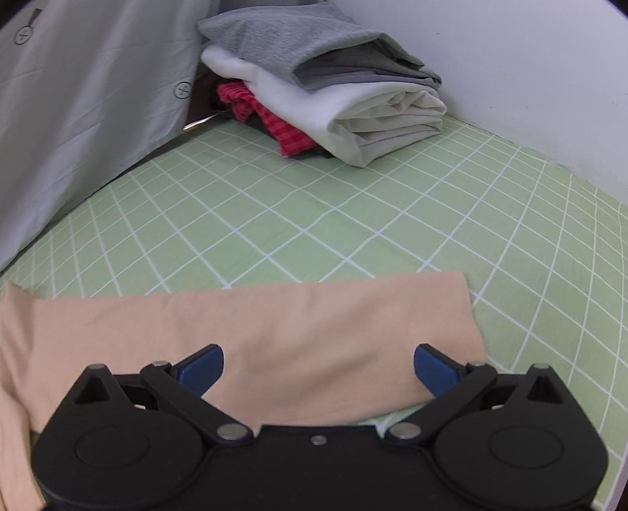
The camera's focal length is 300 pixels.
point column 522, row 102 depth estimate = 30.5 centimeters
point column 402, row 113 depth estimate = 30.9 centimeters
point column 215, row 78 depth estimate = 39.6 centimeters
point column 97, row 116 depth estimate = 29.1 centimeters
